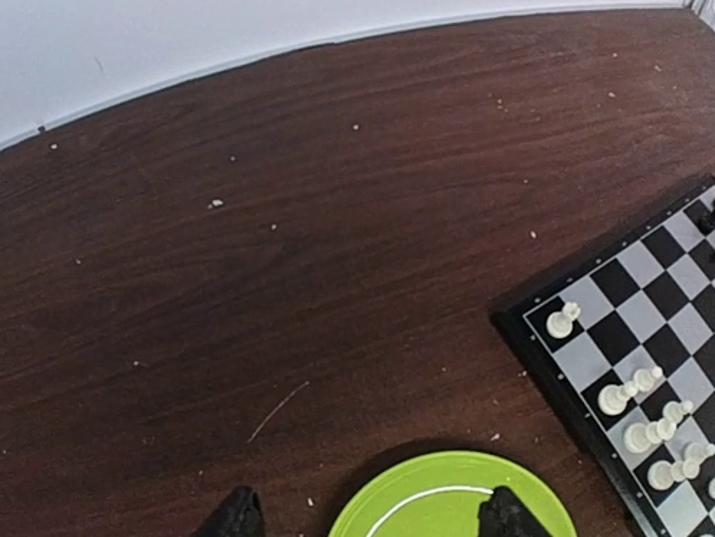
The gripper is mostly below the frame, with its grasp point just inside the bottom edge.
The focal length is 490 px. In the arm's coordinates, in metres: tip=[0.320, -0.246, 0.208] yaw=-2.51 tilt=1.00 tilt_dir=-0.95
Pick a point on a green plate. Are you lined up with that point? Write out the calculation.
Green plate: at (403, 534)
Spot straight below the gripper: (365, 527)
Gap right in the picture ≈ 0.022 m
Gap up in the picture ≈ -0.005 m
Picture right, in the arm's axes = (cos(yaw), sin(yaw)) = (cos(-2.51), sin(-2.51)) = (-0.807, -0.590)
Picture up, in the arm's axes = (-sin(yaw), cos(yaw)) = (0.590, -0.807)
Move = gap right · picture right + gap up · picture up = 0.022 · (-0.807, -0.590) + (-0.005) · (0.590, -0.807) = (-0.021, -0.009) m
New position = tip + move = (0.320, -0.246) + (-0.021, -0.009) = (0.299, -0.255) m
Distance to move = √((-0.021)² + (-0.009)²) = 0.023 m
Lined up (within 0.02 m)? 0.023 ≥ 0.02, so no
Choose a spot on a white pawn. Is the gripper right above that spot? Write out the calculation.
White pawn: at (560, 324)
Spot straight below the gripper: (365, 527)
Gap right in the picture ≈ 0.128 m
Gap up in the picture ≈ 0.122 m
Picture right, in the arm's axes = (cos(yaw), sin(yaw)) = (cos(-2.51), sin(-2.51)) = (-0.807, -0.590)
Picture up, in the arm's axes = (-sin(yaw), cos(yaw)) = (0.590, -0.807)
Move = gap right · picture right + gap up · picture up = 0.128 · (-0.807, -0.590) + 0.122 · (0.590, -0.807) = (-0.031, -0.174) m
New position = tip + move = (0.320, -0.246) + (-0.031, -0.174) = (0.289, -0.420) m
Distance to move = √((-0.031)² + (-0.174)²) = 0.177 m
Lined up (within 0.02 m)? 0.177 ≥ 0.02, so no
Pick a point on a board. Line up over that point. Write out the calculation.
Board: at (665, 300)
Spot straight below the gripper: (365, 527)
Gap right in the picture ≈ 0.223 m
Gap up in the picture ≈ 0.140 m
Picture right, in the arm's axes = (cos(yaw), sin(yaw)) = (cos(-2.51), sin(-2.51)) = (-0.807, -0.590)
Picture up, in the arm's axes = (-sin(yaw), cos(yaw)) = (0.590, -0.807)
Move = gap right · picture right + gap up · picture up = 0.223 · (-0.807, -0.590) + 0.140 · (0.590, -0.807) = (-0.097, -0.245) m
New position = tip + move = (0.320, -0.246) + (-0.097, -0.245) = (0.223, -0.491) m
Distance to move = √((-0.097)² + (-0.245)²) = 0.264 m
Already lined up (within 0.02 m)? 0.264 ≥ 0.02, so no
